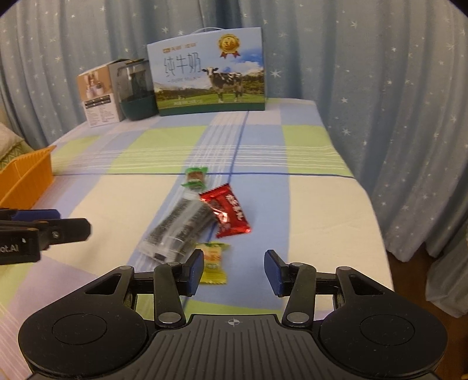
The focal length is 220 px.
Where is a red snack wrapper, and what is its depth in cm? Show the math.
Location: (225, 205)
Edges: (215, 188), (234, 234)
Span in the image = √((234 − 215)² + (234 − 188)²) = 50 px
Physical span ≈ 4.9 cm
Distance = focal length × physical span ÷ span in the image = 220 × 4.9 ÷ 50 = 21.6 cm
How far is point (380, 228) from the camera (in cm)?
93.7
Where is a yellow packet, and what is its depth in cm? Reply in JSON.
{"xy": [213, 273], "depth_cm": 17.0}
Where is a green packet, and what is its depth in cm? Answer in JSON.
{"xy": [194, 174], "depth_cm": 27.3}
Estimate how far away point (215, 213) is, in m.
0.204
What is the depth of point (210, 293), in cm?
16.3
